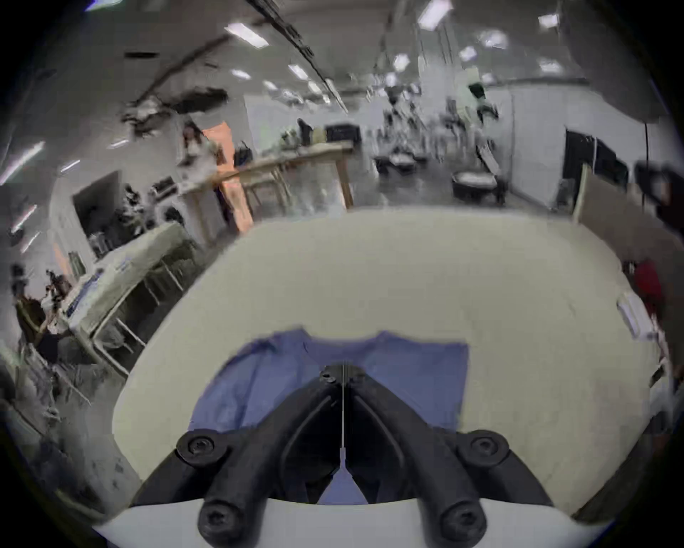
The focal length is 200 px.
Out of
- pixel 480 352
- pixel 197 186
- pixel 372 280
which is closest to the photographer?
pixel 480 352

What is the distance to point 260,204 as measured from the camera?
9.853ft

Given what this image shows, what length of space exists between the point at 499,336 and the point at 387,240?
0.460 metres

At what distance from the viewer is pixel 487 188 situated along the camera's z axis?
1812 millimetres

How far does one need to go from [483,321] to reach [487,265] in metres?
0.225

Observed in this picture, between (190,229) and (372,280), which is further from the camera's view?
(190,229)

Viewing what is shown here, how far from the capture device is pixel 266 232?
0.880 meters

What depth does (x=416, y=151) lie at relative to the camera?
3855mm

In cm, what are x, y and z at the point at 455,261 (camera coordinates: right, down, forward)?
(33.1, -3.9, 53.6)

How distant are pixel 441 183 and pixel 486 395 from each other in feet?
10.562

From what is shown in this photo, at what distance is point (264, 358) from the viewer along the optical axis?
37.4 centimetres

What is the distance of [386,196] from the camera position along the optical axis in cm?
246.4

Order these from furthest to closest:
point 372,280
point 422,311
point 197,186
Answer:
point 197,186 > point 372,280 > point 422,311

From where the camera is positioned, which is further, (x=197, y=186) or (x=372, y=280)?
(x=197, y=186)

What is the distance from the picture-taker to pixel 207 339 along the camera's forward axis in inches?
16.86

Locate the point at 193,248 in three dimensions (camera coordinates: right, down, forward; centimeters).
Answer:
(-129.0, -23.0, 145.0)

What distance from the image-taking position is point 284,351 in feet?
1.262

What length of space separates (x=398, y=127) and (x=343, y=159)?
2.192 metres

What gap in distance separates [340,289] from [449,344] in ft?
0.951

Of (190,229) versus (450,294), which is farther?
(190,229)

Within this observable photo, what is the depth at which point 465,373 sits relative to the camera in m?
0.285

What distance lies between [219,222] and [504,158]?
14.202ft

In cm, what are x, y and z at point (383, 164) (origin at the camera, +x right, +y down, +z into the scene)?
(70.5, -189.9, 313.1)
